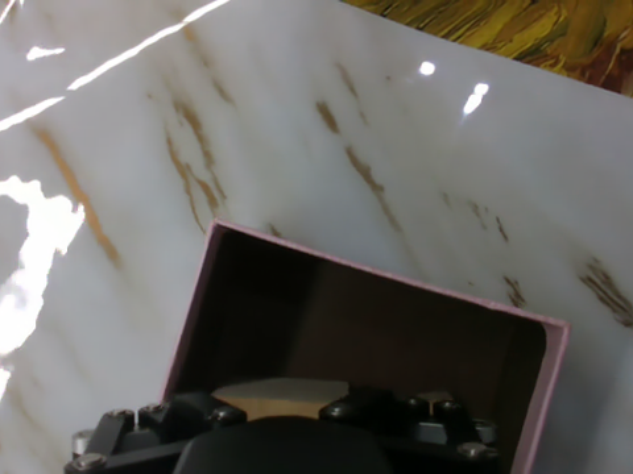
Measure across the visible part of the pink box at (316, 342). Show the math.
True span ≈ 14.8 cm
Edges: (190, 308), (546, 406)
Span in pixels = √((546 - 190)² + (406 - 308)²) = 369 px
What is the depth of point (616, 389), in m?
0.292
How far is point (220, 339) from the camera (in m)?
0.306
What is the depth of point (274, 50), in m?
0.318
